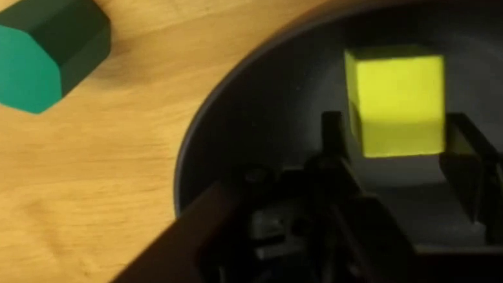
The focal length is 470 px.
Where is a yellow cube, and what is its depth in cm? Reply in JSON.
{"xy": [402, 104], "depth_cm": 15.5}
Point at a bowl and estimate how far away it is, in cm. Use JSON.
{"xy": [494, 85], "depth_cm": 19.1}
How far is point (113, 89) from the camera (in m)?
0.223
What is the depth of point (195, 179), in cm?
16.1
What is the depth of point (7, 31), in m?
0.167
